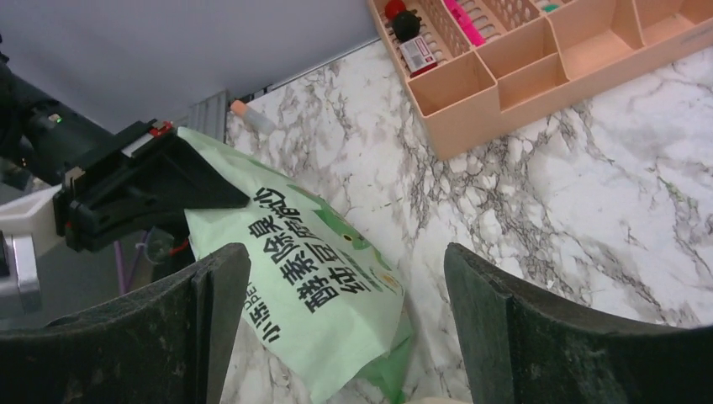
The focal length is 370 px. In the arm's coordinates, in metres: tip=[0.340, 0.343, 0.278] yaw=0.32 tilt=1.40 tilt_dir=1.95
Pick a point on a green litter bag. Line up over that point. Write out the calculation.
Green litter bag: pixel (325, 316)
Where the gripper would land: (450, 345)
Offset right in the picture ~ -0.052 m
Offset up in the picture ~ -0.003 m
Picture right, in the arm's axes = (cos(yaw), sin(yaw)) = (cos(0.32), sin(0.32)) = (0.949, 0.315)
Picture up, in the arm's axes = (-sin(yaw), cos(yaw)) = (-0.315, 0.949)
Move = offset right * picture right + offset up * picture up = -0.052 * (0.949, 0.315) + (-0.003) * (-0.315, 0.949) = (-0.048, -0.019) m
New position = tip + move = (0.340, 0.343) + (-0.048, -0.019) = (0.292, 0.324) m
Distance to move = sqrt((-0.048)**2 + (-0.019)**2) = 0.052 m
Lined up before the move (within 0.02 m)? 0.052 >= 0.02, so no
